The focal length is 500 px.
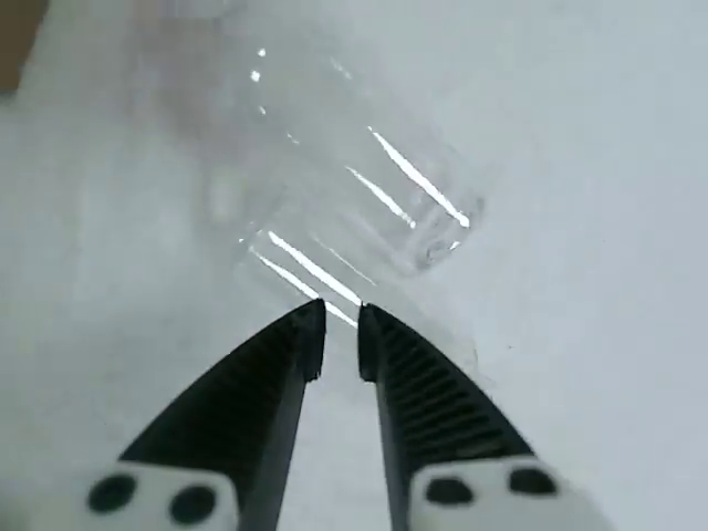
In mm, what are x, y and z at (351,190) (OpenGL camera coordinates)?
(-5, 28, -189)

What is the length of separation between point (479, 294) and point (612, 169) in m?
0.072

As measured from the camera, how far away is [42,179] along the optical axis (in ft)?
0.577

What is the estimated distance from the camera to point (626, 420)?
0.221 meters

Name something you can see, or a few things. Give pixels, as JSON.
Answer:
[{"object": "clear bottle", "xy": [332, 166]}]

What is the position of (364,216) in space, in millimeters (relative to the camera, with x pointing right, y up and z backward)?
(0, 19, -191)

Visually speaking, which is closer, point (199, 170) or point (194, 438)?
point (194, 438)

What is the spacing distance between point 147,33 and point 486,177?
0.428 feet

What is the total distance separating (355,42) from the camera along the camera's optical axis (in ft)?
0.582

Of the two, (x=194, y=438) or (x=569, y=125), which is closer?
(x=194, y=438)

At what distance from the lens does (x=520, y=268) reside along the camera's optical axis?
20.2 centimetres

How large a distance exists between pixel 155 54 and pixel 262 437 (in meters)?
0.141

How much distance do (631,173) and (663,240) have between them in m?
0.032

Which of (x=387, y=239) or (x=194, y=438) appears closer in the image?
(x=194, y=438)

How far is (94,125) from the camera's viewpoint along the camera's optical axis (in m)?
0.174

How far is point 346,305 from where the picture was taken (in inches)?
7.78

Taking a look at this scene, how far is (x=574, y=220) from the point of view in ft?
0.660

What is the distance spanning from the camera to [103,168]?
0.582 ft
